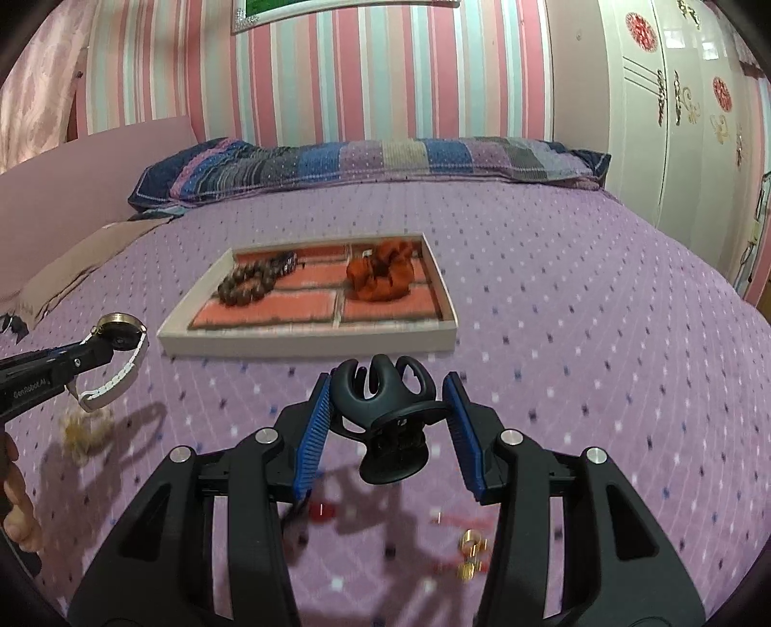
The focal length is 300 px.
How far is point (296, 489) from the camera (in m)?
0.06
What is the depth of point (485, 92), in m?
1.28
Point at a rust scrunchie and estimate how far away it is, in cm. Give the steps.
Position in the image: (384, 275)
Edge pixels: (346, 273), (412, 269)
Size in pixels = √((412 - 346)² + (273 - 269)²) = 66 px
Physical size ≈ 8.1 cm
Depth = focal length · physical size / size in pixels = 300 · 8.1 / 66 = 36.8 cm
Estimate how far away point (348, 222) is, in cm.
61.8
